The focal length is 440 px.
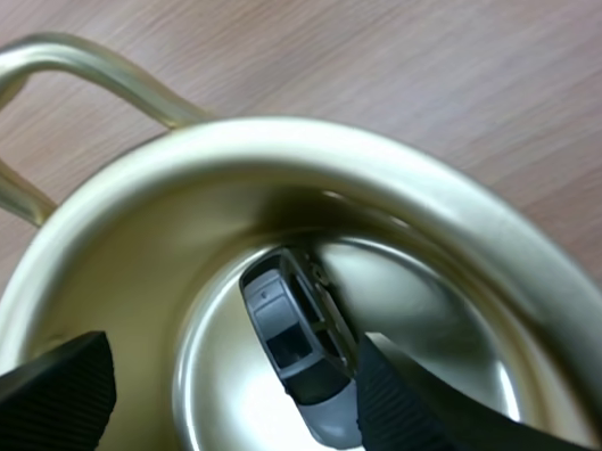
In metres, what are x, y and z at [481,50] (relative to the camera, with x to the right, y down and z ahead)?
(0.055, -0.054, 0.137)

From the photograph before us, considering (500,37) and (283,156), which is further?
(500,37)

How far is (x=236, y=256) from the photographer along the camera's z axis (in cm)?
15.6

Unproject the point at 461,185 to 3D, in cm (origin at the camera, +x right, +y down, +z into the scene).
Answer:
(2.7, -0.7, 7.5)

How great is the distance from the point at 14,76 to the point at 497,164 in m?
0.13

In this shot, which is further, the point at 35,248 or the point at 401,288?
the point at 401,288

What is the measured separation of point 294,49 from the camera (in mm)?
162

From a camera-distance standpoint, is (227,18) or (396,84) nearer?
(396,84)

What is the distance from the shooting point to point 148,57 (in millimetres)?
190

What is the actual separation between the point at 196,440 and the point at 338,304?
3.14 inches

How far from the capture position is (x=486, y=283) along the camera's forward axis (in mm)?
76

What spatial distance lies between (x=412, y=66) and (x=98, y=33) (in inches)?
5.87

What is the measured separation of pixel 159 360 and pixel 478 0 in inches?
6.42

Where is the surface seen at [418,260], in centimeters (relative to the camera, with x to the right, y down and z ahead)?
(3.6, 1.1, 13.8)

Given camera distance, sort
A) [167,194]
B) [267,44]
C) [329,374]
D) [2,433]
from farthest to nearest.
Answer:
[267,44], [329,374], [167,194], [2,433]

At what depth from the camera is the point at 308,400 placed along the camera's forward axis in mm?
133

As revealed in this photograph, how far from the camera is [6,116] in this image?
8.98 inches

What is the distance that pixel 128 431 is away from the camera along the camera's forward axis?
155 millimetres

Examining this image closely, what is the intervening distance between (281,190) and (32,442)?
0.07m

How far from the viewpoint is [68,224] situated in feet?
0.36

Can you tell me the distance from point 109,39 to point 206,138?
0.14 m

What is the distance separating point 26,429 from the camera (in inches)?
2.96

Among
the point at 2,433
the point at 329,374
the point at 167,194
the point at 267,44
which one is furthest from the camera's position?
the point at 267,44
